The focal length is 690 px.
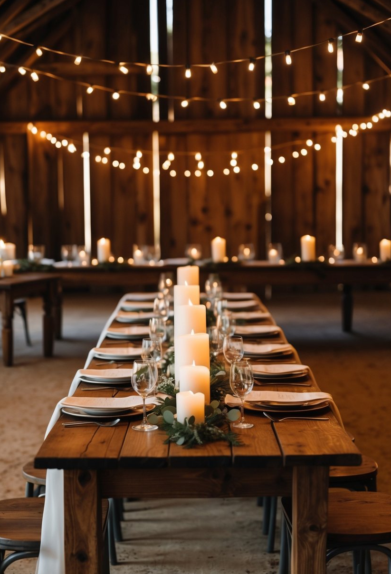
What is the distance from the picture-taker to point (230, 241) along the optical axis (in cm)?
975

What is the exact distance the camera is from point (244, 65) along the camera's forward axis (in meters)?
9.57

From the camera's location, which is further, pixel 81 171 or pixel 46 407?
pixel 81 171

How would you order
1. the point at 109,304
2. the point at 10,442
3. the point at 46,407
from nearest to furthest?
1. the point at 10,442
2. the point at 46,407
3. the point at 109,304

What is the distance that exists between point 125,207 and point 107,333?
663 cm

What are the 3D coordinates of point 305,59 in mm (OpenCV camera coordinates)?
(1520, -3136, 9502)

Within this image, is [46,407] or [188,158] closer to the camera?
[46,407]

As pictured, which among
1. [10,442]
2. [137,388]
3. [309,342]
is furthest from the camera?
[309,342]

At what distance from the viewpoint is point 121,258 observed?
626 cm

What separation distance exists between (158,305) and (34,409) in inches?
62.8

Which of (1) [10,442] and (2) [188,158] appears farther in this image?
(2) [188,158]

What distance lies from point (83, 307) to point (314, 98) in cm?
425

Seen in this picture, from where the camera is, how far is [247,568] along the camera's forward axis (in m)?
2.44

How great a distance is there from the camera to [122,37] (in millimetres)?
9502

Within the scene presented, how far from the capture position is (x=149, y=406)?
2023mm

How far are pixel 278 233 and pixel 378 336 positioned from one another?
128 inches

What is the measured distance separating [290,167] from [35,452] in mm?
6926

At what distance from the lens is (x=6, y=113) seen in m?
9.63

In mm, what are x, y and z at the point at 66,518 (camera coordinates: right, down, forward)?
(-317, 569, 1694)

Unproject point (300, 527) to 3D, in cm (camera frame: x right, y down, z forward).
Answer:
(26, 60, 171)

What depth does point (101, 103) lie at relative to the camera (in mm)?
9556

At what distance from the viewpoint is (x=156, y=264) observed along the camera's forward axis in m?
6.40

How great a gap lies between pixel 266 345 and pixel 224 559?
90 centimetres
